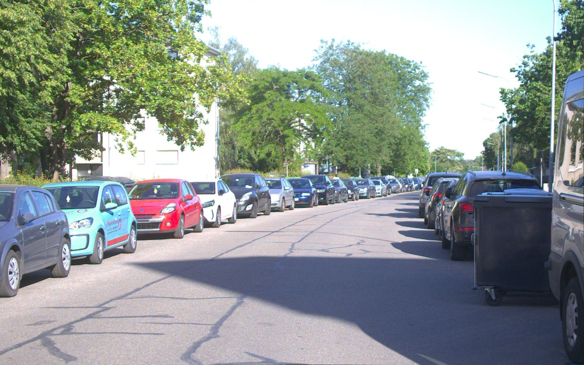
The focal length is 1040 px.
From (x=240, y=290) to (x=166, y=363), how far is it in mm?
5299

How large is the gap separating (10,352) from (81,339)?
0.86m

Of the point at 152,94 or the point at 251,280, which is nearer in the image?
the point at 251,280

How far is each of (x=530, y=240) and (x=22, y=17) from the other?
2491 centimetres

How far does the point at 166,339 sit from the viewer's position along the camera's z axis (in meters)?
9.80

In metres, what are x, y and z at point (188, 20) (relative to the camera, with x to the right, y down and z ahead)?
(-4.48, -6.94, 46.06)

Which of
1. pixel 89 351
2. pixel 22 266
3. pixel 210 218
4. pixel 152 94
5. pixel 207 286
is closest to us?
pixel 89 351

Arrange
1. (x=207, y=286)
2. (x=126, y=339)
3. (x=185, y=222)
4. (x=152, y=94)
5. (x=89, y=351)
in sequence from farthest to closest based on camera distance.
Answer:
(x=152, y=94), (x=185, y=222), (x=207, y=286), (x=126, y=339), (x=89, y=351)

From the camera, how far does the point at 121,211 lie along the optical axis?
19.2 metres

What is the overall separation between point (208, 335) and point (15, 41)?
25446mm

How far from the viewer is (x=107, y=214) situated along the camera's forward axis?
18.7 metres

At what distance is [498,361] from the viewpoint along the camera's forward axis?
884cm

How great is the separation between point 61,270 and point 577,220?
30.5ft

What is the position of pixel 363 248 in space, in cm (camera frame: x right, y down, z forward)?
(155, 145, 2198)

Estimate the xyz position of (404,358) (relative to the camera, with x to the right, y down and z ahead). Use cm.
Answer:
(98, 152, 886)

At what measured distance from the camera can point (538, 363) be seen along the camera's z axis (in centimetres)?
874

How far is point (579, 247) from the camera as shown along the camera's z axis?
8498mm

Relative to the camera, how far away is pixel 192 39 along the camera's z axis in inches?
1814

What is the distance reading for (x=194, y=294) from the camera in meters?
13.6

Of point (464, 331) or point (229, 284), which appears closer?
point (464, 331)

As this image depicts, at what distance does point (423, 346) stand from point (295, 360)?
1.44 m

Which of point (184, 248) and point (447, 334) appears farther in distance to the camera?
point (184, 248)

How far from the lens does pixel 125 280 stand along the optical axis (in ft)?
51.7
